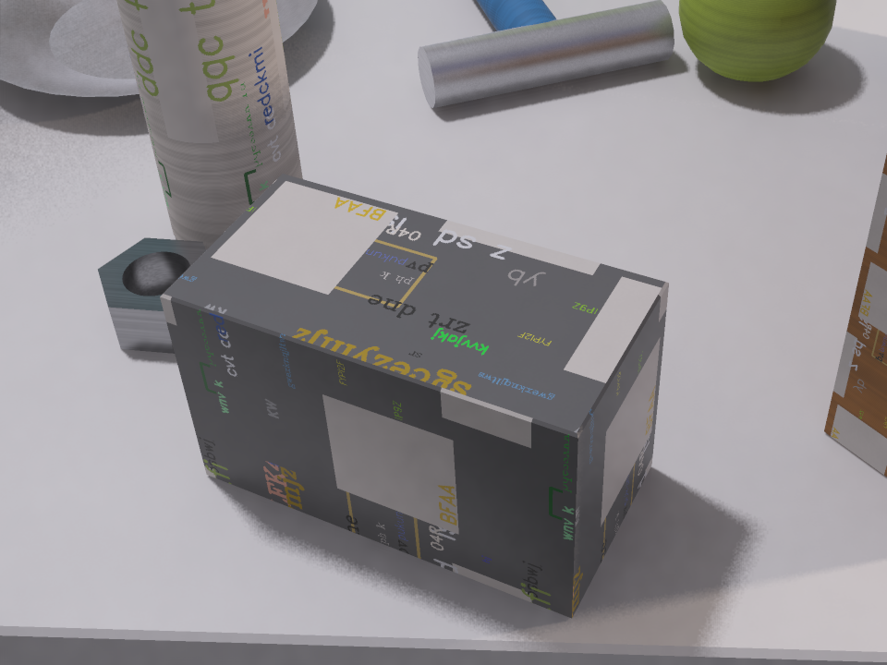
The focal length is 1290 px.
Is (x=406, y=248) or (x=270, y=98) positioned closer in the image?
(x=406, y=248)

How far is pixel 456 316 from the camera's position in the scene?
349 millimetres

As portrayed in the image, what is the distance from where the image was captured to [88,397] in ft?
1.453

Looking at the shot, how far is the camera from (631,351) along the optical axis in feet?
1.113

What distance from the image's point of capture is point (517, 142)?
0.542m

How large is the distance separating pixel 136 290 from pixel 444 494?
0.170 m

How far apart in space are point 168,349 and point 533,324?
0.164 meters

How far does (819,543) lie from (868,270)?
0.083m

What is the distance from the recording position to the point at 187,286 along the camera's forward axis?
363 millimetres

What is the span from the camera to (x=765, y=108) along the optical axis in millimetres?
552

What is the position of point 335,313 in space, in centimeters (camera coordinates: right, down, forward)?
(-2.9, -0.5, 35.2)

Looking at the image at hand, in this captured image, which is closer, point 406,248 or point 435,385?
point 435,385

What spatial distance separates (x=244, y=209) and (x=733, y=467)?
19.7 centimetres

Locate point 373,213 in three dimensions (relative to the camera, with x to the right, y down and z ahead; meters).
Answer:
(-0.021, -0.035, 0.384)

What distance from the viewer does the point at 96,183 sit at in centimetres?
53.5

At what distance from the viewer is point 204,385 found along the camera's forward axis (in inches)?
14.97

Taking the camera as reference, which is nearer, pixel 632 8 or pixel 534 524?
pixel 534 524

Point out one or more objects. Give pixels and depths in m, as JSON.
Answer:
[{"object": "box", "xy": [423, 383], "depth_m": 0.331}]
